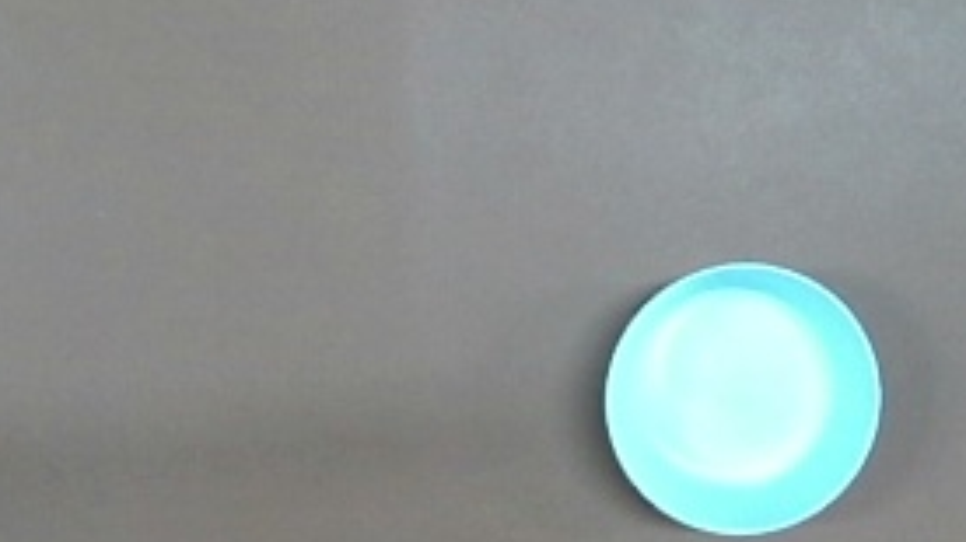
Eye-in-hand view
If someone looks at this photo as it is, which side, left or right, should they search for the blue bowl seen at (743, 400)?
right
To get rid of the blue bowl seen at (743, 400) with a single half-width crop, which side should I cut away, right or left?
right
